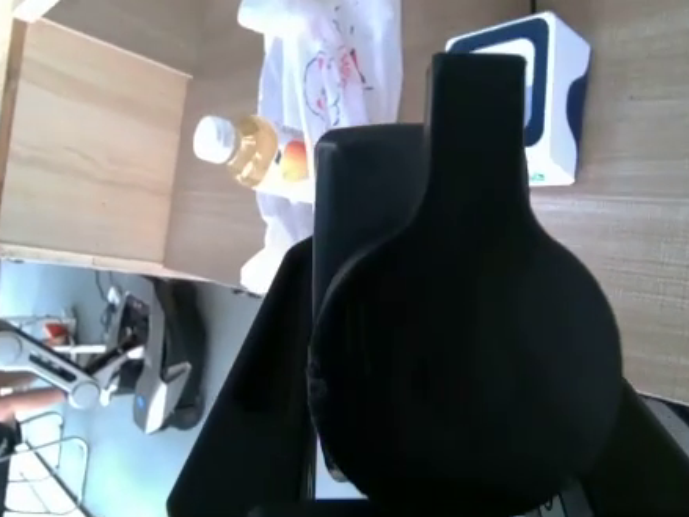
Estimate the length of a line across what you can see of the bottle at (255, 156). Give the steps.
True size ≈ 6.4 cm
Edge pixels: (246, 185), (268, 121)
Size in pixels = √((268 − 246)² + (185 − 121)²) = 68 px
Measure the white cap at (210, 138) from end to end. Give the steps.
True size ≈ 3.7 cm
Edge pixels: (195, 134), (236, 145)
Size in pixels = √((236 − 195)² + (145 − 134)²) = 42 px
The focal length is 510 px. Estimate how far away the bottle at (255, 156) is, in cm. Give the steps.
Depth = focal length × true size ÷ size in pixels = 510 × 6.4 ÷ 68 = 48.0 cm
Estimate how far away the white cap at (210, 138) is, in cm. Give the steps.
Depth = focal length × true size ÷ size in pixels = 510 × 3.7 ÷ 42 = 44.9 cm
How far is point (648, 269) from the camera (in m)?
0.341
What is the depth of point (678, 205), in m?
0.332
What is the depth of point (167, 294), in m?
1.968
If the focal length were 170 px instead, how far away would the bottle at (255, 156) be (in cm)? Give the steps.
Depth = focal length × true size ÷ size in pixels = 170 × 6.4 ÷ 68 = 16.0 cm
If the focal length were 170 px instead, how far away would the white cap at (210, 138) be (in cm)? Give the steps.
Depth = focal length × true size ÷ size in pixels = 170 × 3.7 ÷ 42 = 15.0 cm
